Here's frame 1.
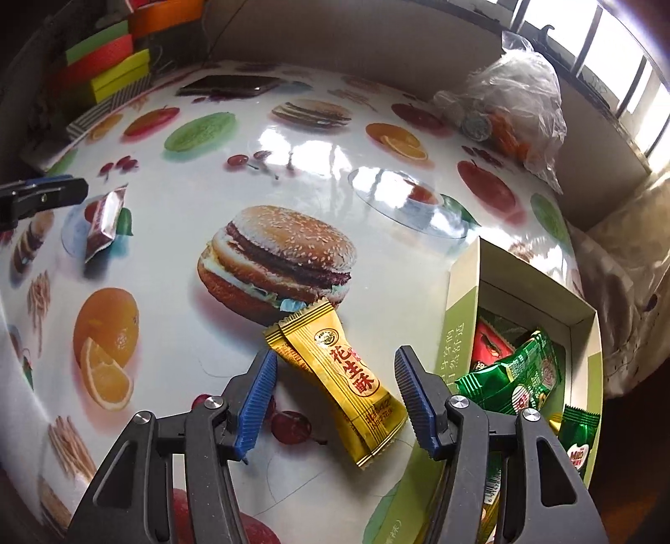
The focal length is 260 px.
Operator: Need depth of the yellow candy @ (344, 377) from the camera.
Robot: Measured from the camera, the yellow candy @ (344, 377) is 0.108 m away.
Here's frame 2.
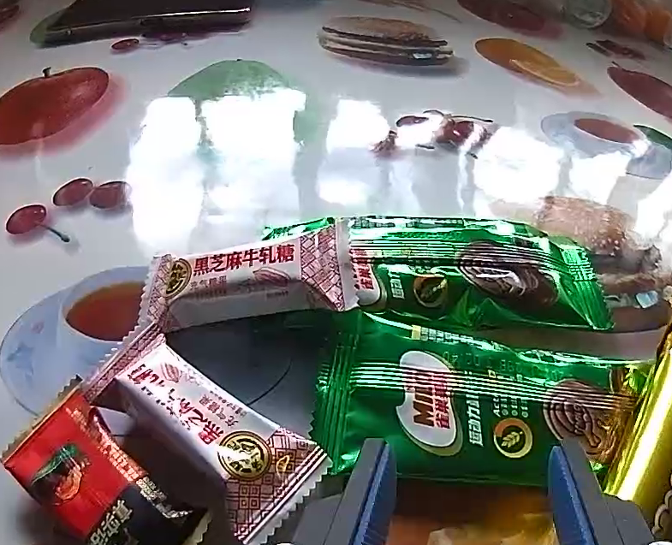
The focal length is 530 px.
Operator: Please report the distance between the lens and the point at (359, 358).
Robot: The camera is separated from the point at (359, 358) by 0.159 m.
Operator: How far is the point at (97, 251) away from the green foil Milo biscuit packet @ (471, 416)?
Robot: Going straight from the point at (97, 251) to the green foil Milo biscuit packet @ (471, 416) covers 0.153 m.
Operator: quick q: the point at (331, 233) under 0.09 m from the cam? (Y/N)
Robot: N
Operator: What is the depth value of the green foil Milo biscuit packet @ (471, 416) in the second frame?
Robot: The green foil Milo biscuit packet @ (471, 416) in the second frame sits 0.144 m from the camera.
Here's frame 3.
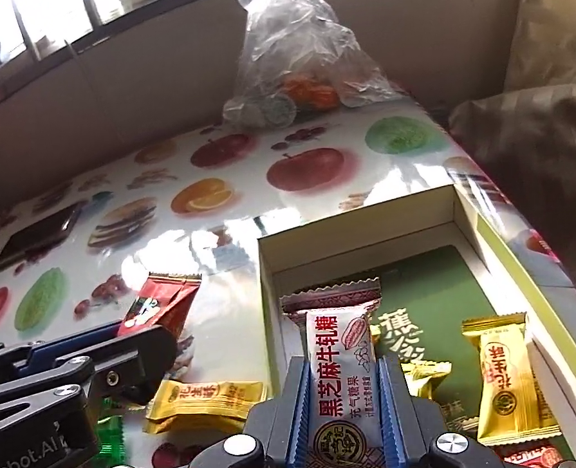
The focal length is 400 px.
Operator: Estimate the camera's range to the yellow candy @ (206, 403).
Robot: Along the camera's viewing axis, the yellow candy @ (206, 403) is 0.201 m out.
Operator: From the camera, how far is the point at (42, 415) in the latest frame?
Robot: Along the camera's viewing axis, the point at (42, 415) in the latest frame is 0.069 m out.
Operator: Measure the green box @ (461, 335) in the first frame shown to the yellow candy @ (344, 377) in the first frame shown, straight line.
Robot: The estimated distance from the yellow candy @ (344, 377) in the first frame shown to the green box @ (461, 335) in the first frame shown is 0.062 m.
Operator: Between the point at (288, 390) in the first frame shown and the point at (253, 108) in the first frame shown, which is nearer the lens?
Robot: Looking at the point at (253, 108) in the first frame shown and the point at (288, 390) in the first frame shown, what sits nearer the lens is the point at (288, 390) in the first frame shown.
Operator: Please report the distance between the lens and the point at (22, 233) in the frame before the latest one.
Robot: The point at (22, 233) in the frame before the latest one sits 0.200 m from the camera.
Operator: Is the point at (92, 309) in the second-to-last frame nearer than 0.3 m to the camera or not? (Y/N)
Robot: Y
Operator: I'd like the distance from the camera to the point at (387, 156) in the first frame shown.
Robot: Measured from the camera, the point at (387, 156) in the first frame shown is 0.227 m away.
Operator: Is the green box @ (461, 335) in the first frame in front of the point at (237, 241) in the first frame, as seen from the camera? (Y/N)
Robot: Y
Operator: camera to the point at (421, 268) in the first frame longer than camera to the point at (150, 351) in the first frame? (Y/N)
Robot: Y
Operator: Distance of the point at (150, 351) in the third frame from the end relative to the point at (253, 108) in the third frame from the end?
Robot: Measured point to point, the point at (253, 108) in the third frame from the end and the point at (150, 351) in the third frame from the end are 0.286 m apart.
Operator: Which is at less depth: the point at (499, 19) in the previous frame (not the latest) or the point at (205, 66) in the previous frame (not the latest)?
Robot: Of the point at (499, 19) in the previous frame (not the latest) and the point at (205, 66) in the previous frame (not the latest), the lower depth value goes to the point at (205, 66) in the previous frame (not the latest).
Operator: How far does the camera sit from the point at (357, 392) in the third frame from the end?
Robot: The point at (357, 392) in the third frame from the end is at a depth of 0.105 m.
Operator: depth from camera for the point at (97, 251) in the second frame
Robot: The picture puts the point at (97, 251) in the second frame at a depth of 0.196 m.
